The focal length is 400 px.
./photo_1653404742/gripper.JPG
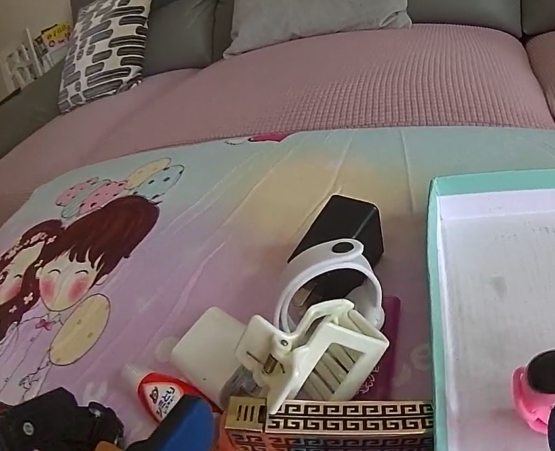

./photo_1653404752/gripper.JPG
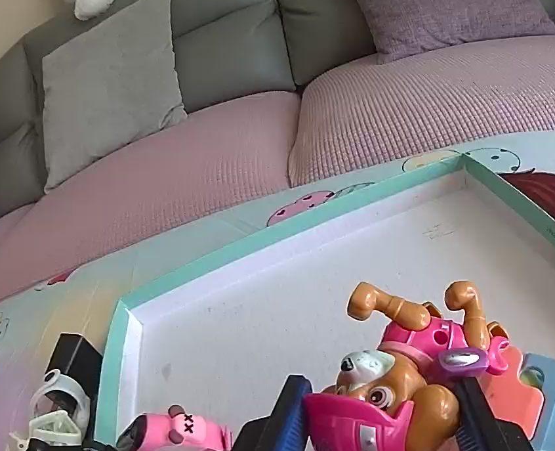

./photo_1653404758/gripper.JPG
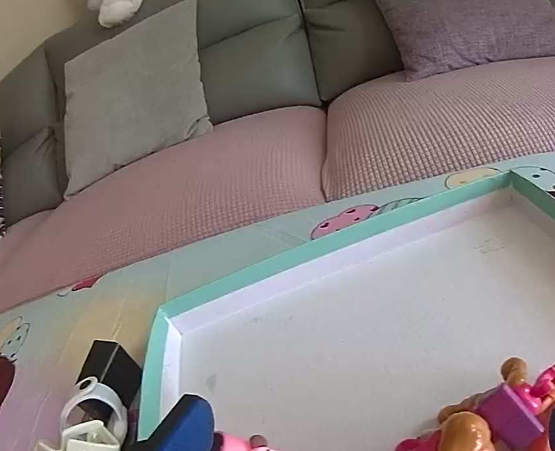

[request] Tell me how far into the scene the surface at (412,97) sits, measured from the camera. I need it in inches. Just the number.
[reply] 23.6
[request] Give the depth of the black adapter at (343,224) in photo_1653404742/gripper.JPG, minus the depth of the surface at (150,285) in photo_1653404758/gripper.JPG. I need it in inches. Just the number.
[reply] -7.0
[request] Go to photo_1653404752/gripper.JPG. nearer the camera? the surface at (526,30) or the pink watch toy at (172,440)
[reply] pink watch toy at (172,440)
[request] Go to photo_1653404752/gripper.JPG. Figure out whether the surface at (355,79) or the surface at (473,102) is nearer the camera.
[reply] surface at (473,102)
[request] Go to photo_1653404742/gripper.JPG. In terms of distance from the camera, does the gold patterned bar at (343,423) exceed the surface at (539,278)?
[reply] Nope.
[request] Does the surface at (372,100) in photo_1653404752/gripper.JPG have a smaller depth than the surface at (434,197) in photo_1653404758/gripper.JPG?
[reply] Nope.
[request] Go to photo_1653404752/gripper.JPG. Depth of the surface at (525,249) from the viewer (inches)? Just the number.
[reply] 8.5
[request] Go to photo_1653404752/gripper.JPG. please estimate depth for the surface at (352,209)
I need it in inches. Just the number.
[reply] 11.4
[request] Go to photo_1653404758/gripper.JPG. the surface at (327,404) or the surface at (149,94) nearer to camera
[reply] surface at (327,404)
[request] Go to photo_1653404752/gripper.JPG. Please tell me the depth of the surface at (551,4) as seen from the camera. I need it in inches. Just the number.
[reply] 29.4
